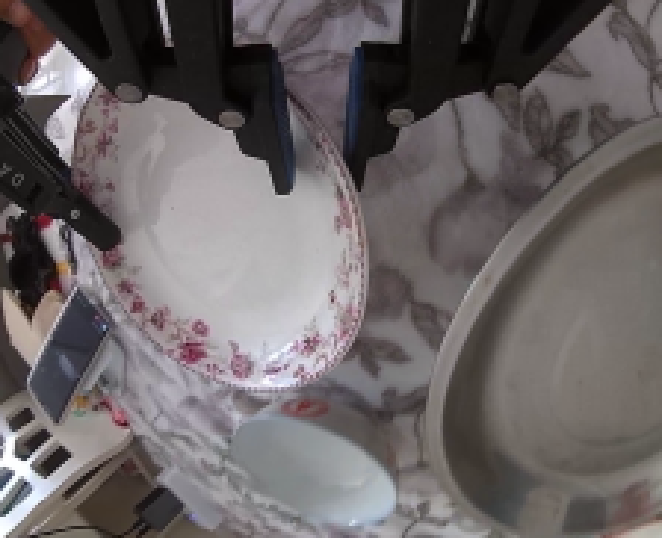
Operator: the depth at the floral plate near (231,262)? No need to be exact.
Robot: 174 millimeters.
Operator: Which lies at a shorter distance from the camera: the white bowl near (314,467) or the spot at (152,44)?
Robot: The spot at (152,44).
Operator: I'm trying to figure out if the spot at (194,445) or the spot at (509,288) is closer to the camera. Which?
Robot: The spot at (509,288).
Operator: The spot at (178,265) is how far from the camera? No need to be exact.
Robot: 190 millimeters.
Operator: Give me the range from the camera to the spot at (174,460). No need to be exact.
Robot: 382 millimeters.
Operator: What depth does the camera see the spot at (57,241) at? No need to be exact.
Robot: 326 millimeters.
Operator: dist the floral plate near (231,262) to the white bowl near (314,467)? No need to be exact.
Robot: 165 millimeters.
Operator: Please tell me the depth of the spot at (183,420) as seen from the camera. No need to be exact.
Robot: 320 millimeters.
